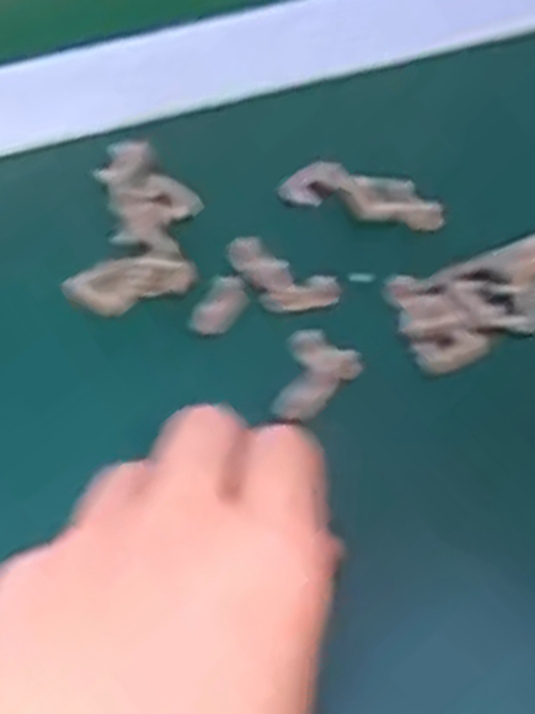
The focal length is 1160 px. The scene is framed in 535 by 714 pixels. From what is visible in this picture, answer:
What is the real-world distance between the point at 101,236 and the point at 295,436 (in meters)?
0.12

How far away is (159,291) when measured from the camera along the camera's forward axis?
35.4 cm

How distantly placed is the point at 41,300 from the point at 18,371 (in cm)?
2.4

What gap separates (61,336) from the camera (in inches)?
14.29

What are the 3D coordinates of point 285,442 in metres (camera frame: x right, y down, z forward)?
(0.004, 0.020, 0.278)

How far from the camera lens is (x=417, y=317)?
35.1 cm

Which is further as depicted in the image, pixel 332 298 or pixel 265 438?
pixel 332 298

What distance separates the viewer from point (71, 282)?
0.35 m

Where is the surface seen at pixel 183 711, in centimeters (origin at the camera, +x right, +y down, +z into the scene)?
(-1.7, 7.0, 22.9)

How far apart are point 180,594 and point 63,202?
181mm

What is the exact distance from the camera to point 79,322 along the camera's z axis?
0.36m

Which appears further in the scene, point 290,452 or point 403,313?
point 403,313

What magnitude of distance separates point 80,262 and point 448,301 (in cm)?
11.5

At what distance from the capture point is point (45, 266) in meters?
0.36

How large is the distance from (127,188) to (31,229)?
0.03 m

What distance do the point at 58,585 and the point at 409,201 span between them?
0.19 m

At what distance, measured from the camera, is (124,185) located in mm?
380

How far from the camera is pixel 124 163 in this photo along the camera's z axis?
1.264 feet

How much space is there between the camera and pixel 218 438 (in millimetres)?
274

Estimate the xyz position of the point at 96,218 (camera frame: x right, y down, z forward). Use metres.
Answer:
(-0.055, -0.045, 0.374)
